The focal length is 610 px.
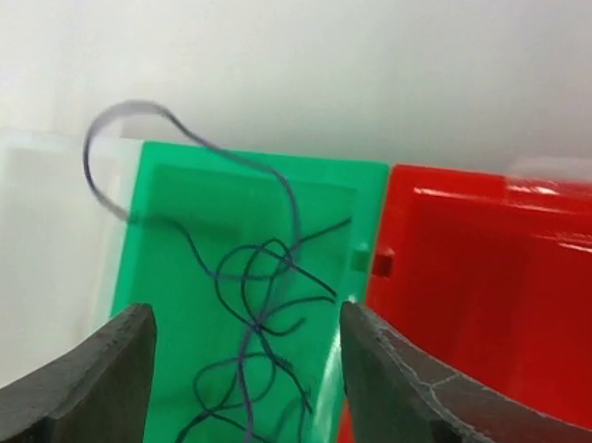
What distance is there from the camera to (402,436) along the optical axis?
9.0 centimetres

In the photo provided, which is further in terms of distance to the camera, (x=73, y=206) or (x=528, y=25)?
(x=73, y=206)

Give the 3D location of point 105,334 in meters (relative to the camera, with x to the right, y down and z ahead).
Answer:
(-0.037, 0.022, 0.115)

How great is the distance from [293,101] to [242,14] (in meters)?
0.068

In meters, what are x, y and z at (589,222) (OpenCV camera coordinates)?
(0.085, 0.001, 0.183)

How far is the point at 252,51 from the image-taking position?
34.6 cm

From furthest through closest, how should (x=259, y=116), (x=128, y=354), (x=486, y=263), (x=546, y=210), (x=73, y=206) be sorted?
(x=73, y=206) > (x=259, y=116) > (x=486, y=263) > (x=546, y=210) > (x=128, y=354)

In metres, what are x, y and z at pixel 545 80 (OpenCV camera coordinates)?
(0.104, -0.059, 0.264)

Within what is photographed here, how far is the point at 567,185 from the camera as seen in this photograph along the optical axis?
0.181 metres

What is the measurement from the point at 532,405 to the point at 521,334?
29 mm

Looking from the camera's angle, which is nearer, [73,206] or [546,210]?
[546,210]

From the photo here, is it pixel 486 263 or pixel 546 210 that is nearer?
pixel 546 210

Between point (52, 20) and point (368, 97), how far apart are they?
279 mm

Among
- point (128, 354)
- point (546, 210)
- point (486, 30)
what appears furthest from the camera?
point (486, 30)

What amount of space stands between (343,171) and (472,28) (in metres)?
0.113

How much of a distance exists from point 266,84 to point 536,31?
5.45 inches

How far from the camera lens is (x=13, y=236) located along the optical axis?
0.342m

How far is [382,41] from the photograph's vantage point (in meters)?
0.306

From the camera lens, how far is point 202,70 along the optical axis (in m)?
0.365

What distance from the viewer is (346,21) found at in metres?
0.318

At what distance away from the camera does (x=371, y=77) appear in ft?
1.004

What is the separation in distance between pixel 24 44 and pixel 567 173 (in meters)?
0.426

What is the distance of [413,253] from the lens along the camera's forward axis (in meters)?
0.207
